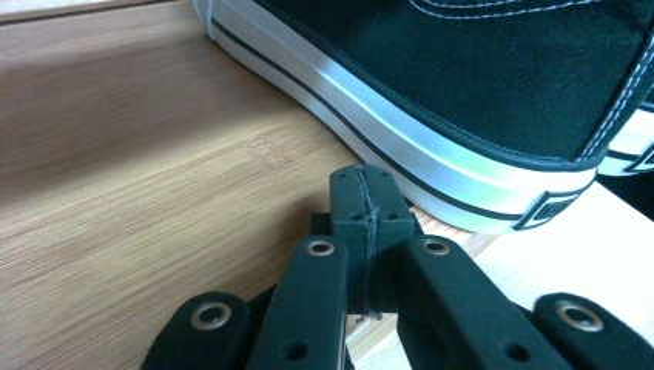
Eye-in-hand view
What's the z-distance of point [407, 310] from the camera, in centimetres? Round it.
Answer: 7 cm
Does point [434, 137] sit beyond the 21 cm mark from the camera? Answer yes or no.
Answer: no
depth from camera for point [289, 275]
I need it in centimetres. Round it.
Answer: 7 cm
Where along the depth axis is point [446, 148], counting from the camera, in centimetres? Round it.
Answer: 15 cm
